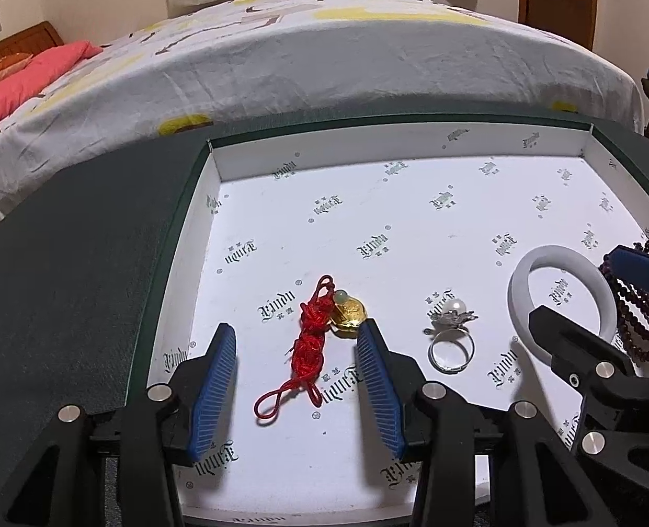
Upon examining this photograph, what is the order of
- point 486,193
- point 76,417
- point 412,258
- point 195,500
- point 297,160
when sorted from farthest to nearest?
point 297,160 → point 486,193 → point 412,258 → point 195,500 → point 76,417

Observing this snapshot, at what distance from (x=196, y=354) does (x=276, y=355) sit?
0.124ft

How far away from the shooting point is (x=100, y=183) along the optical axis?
0.905ft

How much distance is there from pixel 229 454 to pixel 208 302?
7.6cm

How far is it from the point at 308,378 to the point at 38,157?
1.827ft

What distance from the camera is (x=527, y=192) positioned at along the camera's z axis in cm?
19.0

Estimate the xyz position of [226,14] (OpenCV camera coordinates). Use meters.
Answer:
(-0.278, -0.745, 0.710)

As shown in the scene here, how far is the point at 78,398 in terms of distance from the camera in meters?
0.122

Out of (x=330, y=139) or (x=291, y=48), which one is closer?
(x=330, y=139)

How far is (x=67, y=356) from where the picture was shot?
13.9cm

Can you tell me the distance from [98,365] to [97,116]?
1.283ft

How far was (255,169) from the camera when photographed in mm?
214

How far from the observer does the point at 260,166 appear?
0.699ft

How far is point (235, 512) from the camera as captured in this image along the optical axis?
0.295 feet

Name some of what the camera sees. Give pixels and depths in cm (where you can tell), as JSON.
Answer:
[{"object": "red knotted cord charm", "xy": [309, 350]}, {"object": "white tray", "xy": [398, 146], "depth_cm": 21.1}]

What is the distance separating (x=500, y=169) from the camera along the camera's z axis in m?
0.207

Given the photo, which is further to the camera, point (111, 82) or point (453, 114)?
point (111, 82)

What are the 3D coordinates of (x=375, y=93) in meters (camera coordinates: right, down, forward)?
(0.067, -0.207, 0.352)
